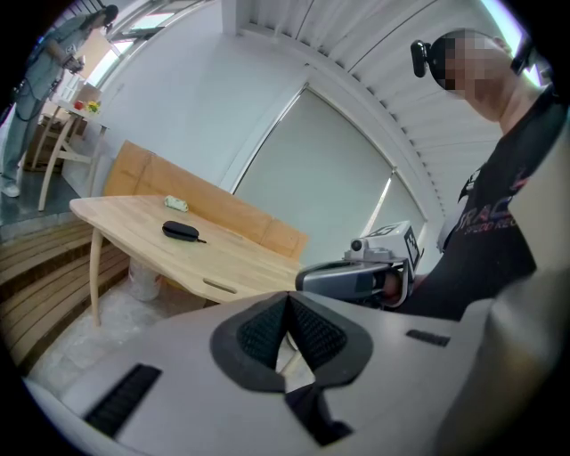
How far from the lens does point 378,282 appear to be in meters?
0.132

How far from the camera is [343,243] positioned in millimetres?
1638

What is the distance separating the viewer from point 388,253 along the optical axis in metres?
0.142

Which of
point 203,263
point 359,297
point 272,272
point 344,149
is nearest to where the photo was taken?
point 359,297

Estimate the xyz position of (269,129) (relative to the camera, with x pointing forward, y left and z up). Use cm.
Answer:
(114.6, 16.1, 96.5)

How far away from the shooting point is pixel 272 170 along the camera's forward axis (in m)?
1.238

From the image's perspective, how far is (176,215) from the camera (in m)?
0.657

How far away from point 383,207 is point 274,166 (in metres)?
1.720

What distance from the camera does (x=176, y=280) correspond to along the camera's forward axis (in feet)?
0.976

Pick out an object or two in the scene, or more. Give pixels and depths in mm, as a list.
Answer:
- dark case (181,231): 454 mm

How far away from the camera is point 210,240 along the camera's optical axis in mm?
658

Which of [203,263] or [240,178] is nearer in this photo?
[203,263]

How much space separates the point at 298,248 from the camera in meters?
1.260

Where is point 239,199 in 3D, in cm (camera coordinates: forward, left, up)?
(100.6, 36.5, 21.5)

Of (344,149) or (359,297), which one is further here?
(344,149)

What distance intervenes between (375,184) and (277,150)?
1.441 metres

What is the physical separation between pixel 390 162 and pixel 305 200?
163.4 cm

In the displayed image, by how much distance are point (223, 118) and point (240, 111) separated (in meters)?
0.155
